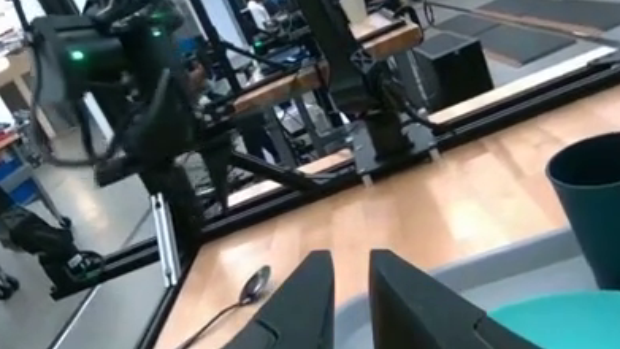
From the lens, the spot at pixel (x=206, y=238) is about 834 millimetres away.
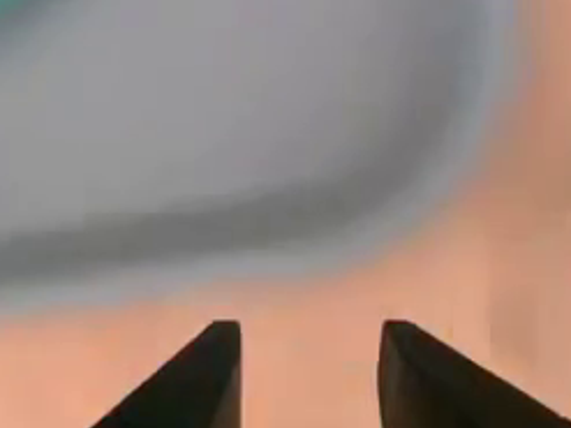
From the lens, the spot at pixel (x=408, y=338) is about 99 millimetres away.
